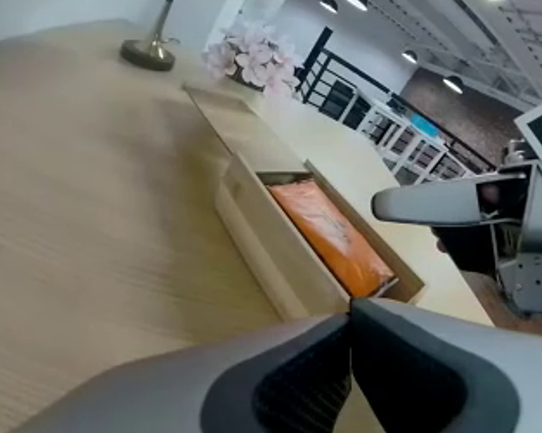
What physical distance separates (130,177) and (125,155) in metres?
0.044

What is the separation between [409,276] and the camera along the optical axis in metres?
0.248

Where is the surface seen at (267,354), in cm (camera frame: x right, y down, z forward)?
(-0.3, 4.2, 7.9)

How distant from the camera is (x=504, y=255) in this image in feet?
0.486

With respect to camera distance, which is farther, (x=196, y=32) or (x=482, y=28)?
(x=482, y=28)

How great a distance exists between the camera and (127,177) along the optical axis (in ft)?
0.972

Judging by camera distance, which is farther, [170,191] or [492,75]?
[492,75]

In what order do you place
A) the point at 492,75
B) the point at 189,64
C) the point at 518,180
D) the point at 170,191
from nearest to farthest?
the point at 518,180, the point at 170,191, the point at 189,64, the point at 492,75

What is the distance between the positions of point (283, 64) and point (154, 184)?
30.6 cm

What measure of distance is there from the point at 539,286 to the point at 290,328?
16.9 centimetres

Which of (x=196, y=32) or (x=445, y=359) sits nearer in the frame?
(x=445, y=359)

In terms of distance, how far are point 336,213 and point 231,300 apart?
140 millimetres

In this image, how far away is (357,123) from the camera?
348.7 centimetres

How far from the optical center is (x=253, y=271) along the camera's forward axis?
267mm

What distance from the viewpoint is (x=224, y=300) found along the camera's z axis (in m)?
0.237

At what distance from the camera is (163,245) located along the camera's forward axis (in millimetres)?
255

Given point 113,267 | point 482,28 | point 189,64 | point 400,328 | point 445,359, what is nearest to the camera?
point 445,359

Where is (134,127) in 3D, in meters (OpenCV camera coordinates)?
(-0.203, -0.121, 0.366)

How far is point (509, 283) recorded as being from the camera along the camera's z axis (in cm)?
13.6

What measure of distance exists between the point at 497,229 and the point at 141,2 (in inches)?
46.35

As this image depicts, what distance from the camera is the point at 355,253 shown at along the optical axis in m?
0.242

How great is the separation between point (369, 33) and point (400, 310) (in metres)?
6.146

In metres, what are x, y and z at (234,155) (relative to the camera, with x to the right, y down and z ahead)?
(-0.040, -0.064, 0.279)
